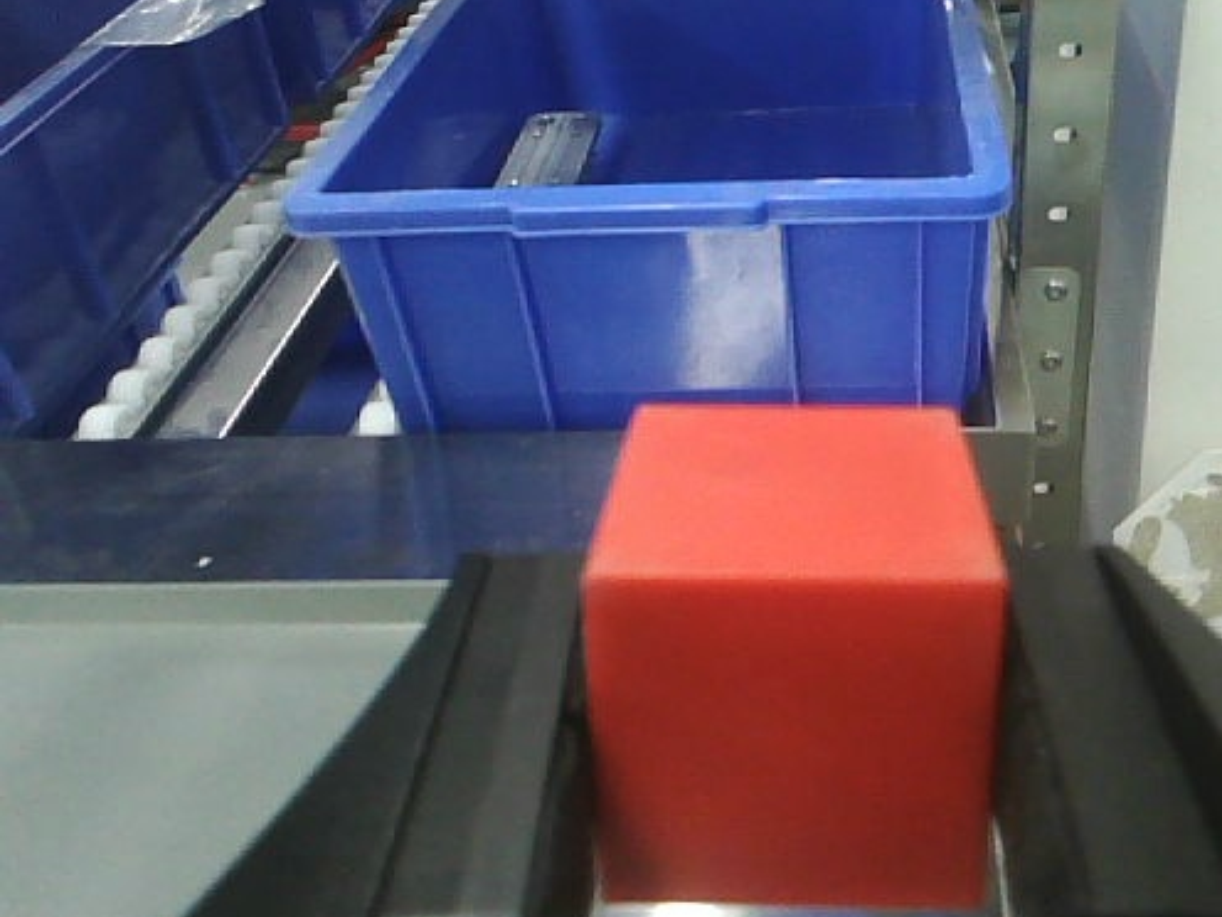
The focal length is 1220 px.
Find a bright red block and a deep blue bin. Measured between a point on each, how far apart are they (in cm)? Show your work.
Bright red block: pixel (797, 582), depth ≈ 8.8 cm
Deep blue bin: pixel (774, 237), depth ≈ 57.3 cm
Difference in the image plane ≈ 5.0 cm
Depth difference = 57.3 - 8.8 = 48.5 cm
Total distance = √(difference in the image plane² + depth difference²) = √(5.0² + 48.5²) = 48.8 cm
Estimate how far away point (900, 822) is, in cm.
10.1
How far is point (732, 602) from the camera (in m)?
0.089
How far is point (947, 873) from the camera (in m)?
0.104
